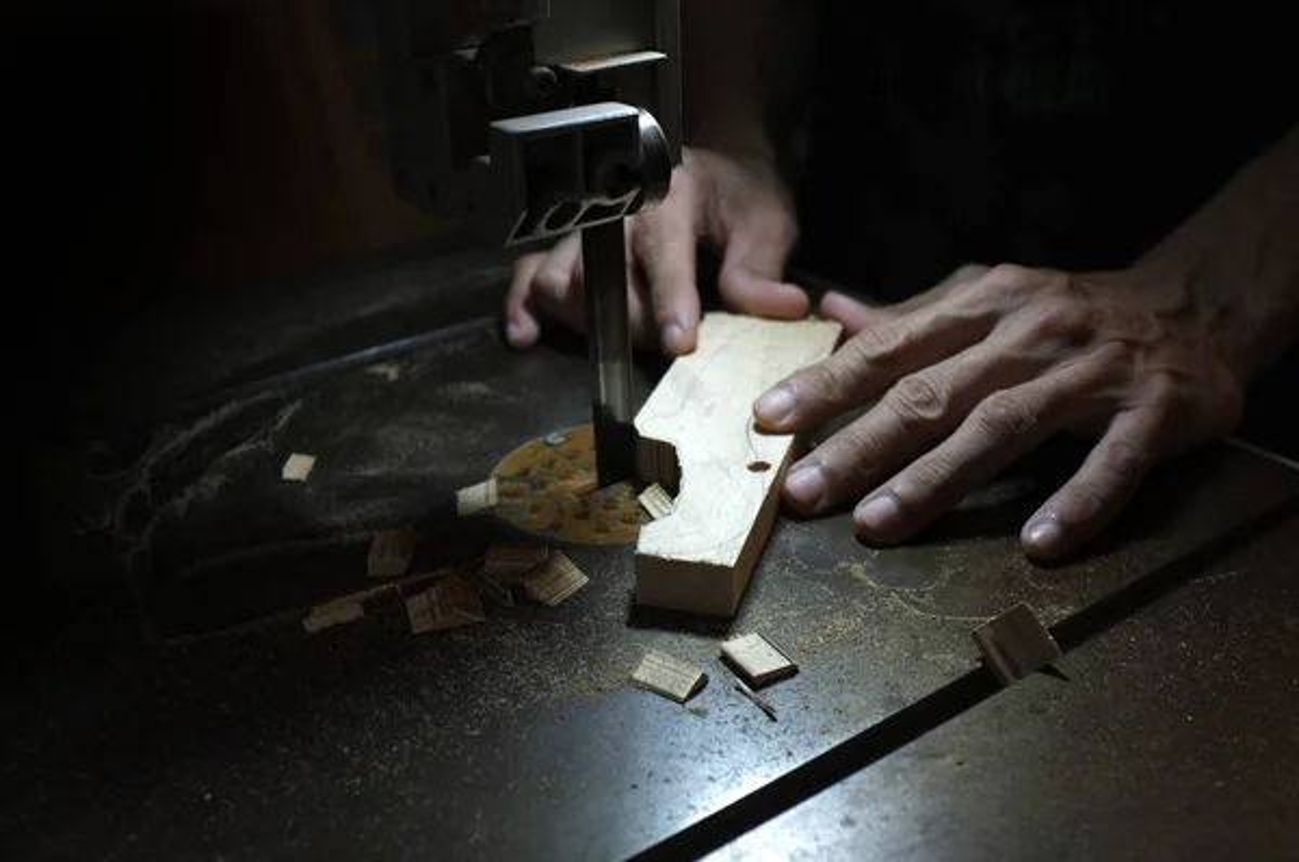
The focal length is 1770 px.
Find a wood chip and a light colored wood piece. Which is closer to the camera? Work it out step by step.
Wood chip: pixel (1016, 644), depth ≈ 54.7 cm
Light colored wood piece: pixel (717, 460), depth ≈ 62.1 cm
Depths: 54.7 < 62.1
Closer: wood chip
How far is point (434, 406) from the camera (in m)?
0.702
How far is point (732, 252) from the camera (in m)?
0.767
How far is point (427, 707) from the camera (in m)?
0.539
